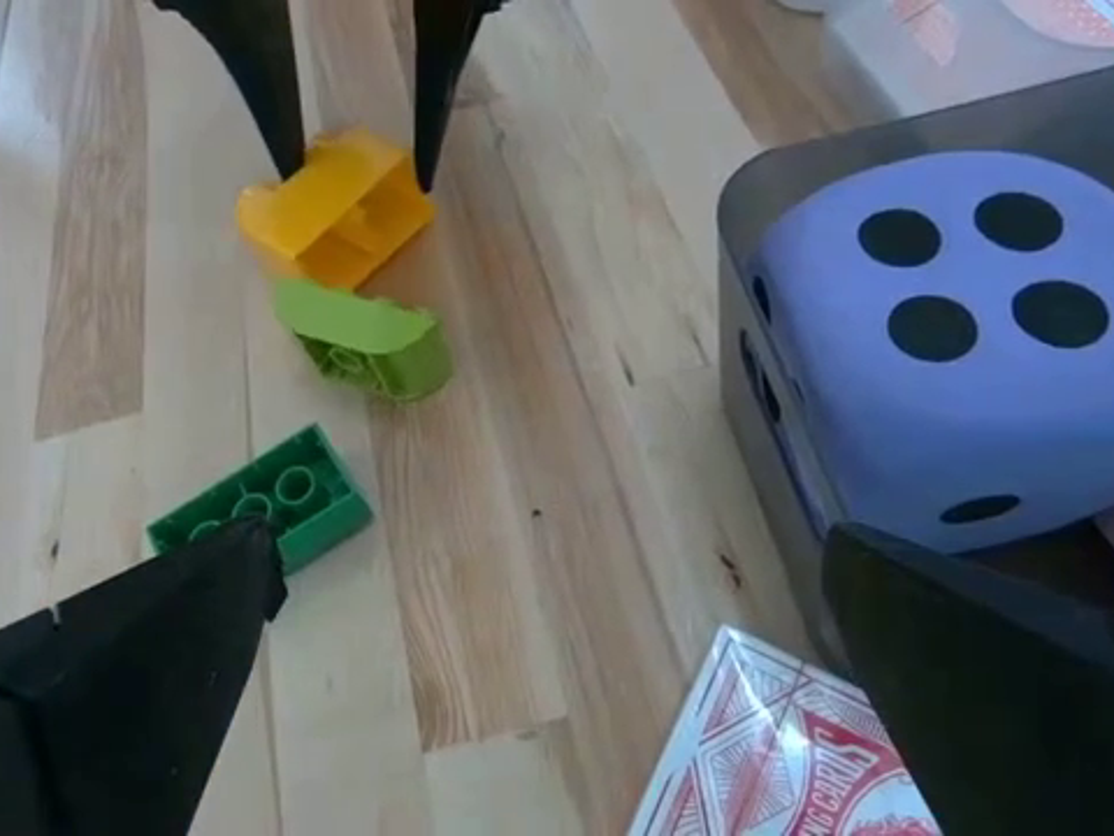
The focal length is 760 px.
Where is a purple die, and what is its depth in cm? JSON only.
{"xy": [968, 289], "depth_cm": 16.4}
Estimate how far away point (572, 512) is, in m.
0.245
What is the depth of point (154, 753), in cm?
7.6
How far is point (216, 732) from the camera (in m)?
0.090
